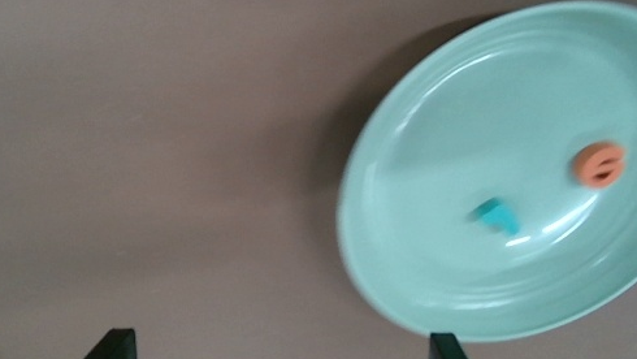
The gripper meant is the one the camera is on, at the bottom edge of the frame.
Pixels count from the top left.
The green plate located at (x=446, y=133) closer than 0.09 metres to the fingertips? Reply YES or NO. NO
